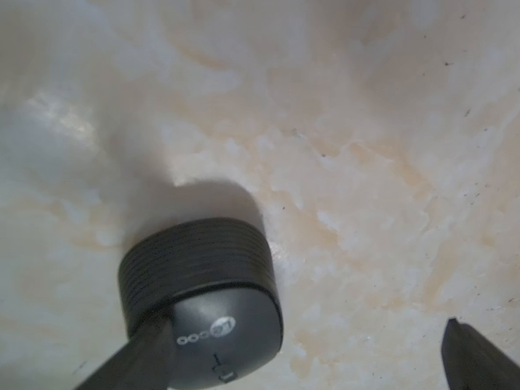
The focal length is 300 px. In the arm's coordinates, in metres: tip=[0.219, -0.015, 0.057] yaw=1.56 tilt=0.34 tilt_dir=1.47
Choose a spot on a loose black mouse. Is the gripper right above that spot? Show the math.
Loose black mouse: at (214, 298)
Spot straight below the gripper: (272, 257)
Error right in the picture ≈ -0.024 m
Error up in the picture ≈ 0.002 m
Picture right, in the arm's axes = (cos(yaw), sin(yaw)) = (cos(1.56), sin(1.56)) = (0.011, 1.000)
Picture up, in the arm's axes = (-sin(yaw), cos(yaw)) = (-1.000, 0.011)
Move = error right × picture right + error up × picture up = -0.024 × (0.011, 1.000) + 0.002 × (-1.000, 0.011) = (-0.002, -0.024) m
Target = tip + move = (0.219, -0.015) + (-0.002, -0.024) = (0.217, -0.039) m
Length of the move = √((-0.002)² + (-0.024)²) = 0.024 m
Lined up (within 0.02 m)? 0.024 ≥ 0.02, so no
